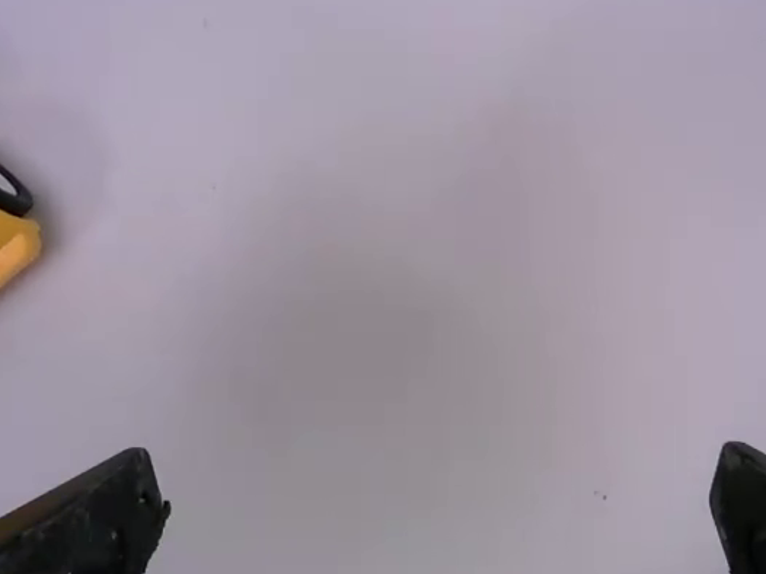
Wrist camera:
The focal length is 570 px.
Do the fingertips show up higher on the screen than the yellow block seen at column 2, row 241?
no

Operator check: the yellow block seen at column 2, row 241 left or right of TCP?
left

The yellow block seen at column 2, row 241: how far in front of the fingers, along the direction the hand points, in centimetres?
7.0 centimetres

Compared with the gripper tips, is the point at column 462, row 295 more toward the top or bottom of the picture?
top

